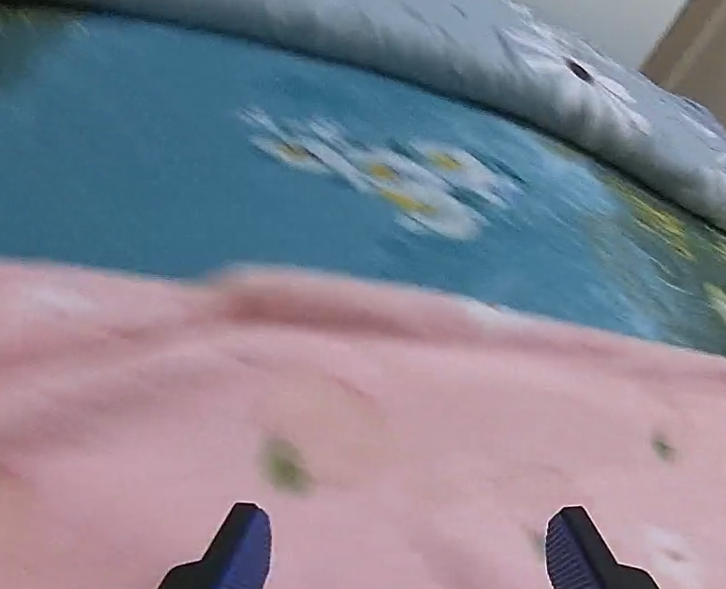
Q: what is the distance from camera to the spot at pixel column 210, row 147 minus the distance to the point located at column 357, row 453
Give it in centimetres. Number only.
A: 16.4
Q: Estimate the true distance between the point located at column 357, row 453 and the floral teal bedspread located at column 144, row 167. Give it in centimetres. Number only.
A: 22.0
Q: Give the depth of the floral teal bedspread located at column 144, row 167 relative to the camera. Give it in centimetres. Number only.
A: 30.1
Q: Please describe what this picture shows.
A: The picture shows a pink fabric with small green marks in front of a blue floral fabric, with a pale, flower-patterned fabric behind them and two gripper tips at the bottom edge.
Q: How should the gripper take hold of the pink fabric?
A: Gently pinch a raised fold or edge.
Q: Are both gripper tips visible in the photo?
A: Yes, both gripper tips are visible.
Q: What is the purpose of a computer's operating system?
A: An operating system manages a computer's hardware and allows other programs to run.
